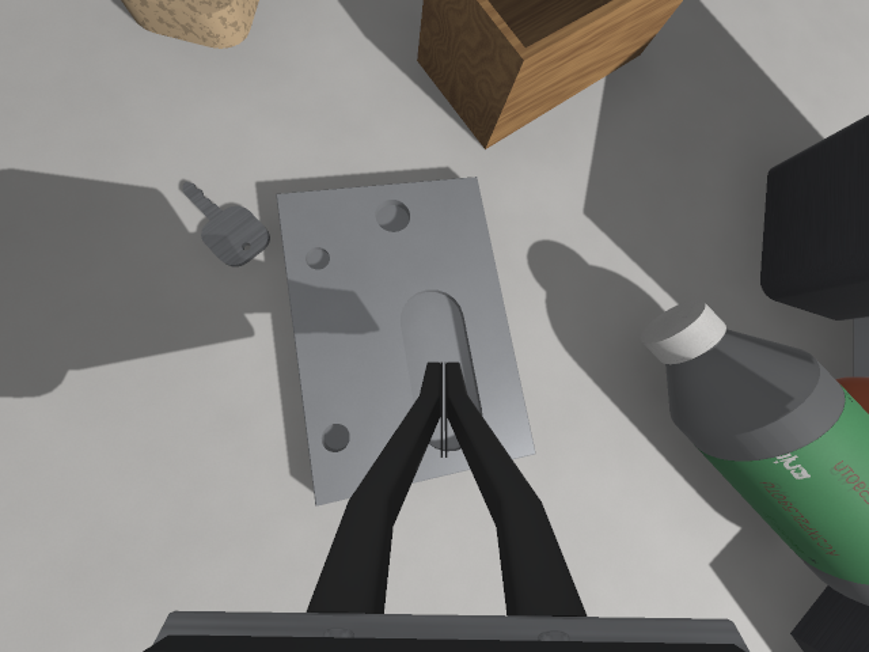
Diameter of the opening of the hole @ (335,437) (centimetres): 1.2
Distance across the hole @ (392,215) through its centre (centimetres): 1.7
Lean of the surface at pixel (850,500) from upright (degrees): 56
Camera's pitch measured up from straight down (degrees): 12
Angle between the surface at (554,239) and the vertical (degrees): 90
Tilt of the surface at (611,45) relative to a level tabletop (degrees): 90
